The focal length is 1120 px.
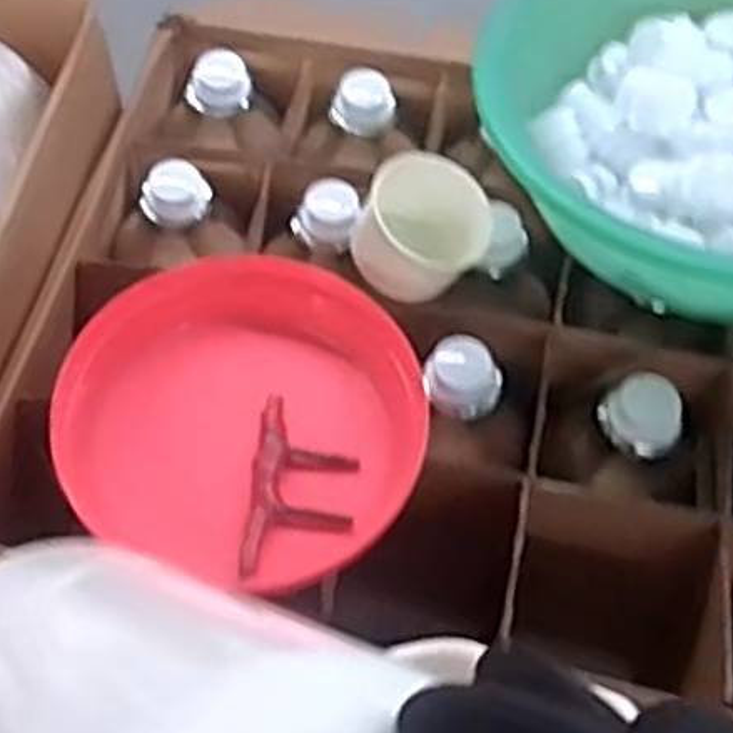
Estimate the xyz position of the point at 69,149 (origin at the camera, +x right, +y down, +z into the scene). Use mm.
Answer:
(-220, -159, 815)

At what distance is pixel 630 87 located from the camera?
31.72 inches

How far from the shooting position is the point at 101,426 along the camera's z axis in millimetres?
703

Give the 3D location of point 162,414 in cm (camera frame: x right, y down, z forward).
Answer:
(-13.3, 3.2, 71.6)

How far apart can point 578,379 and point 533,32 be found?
0.805 feet

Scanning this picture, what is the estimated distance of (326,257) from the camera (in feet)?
2.733

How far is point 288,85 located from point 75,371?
358mm

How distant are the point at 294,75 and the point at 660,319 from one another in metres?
0.355

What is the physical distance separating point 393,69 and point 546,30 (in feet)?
0.488

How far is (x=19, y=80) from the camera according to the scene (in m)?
0.802

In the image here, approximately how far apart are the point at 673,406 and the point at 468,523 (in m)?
0.153

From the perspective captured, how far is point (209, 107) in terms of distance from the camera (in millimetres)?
903

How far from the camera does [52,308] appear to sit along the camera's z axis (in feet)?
2.584

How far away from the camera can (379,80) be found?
0.886 metres

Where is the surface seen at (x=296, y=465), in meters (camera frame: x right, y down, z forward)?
(-0.046, 0.063, 0.712)

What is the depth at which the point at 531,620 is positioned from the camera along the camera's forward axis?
1.070m

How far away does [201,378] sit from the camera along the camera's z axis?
28.74 inches
